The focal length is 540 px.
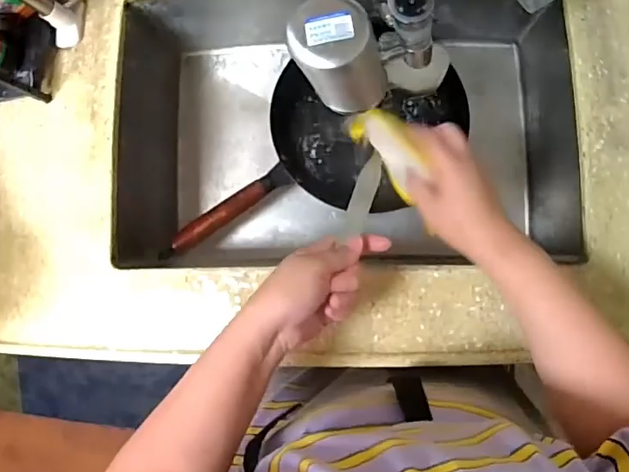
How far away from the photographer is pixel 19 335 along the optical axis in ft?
2.042

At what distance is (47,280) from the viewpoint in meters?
0.616

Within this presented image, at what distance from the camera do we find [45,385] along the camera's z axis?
4.822 feet

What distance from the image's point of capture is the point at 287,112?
0.760m

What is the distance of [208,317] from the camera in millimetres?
593

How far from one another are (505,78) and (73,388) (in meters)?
1.413

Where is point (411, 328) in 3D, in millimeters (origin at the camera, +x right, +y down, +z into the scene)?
(105, 100, 571)

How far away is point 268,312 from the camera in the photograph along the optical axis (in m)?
0.440

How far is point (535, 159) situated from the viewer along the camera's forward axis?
29.25 inches

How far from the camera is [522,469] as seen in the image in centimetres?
27.8

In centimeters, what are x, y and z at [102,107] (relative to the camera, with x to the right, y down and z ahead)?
(-26.5, -16.4, 62.0)

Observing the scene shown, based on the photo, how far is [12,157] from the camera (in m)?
0.631

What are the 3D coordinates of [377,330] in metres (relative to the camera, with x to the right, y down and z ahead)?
(0.069, 0.104, 0.576)
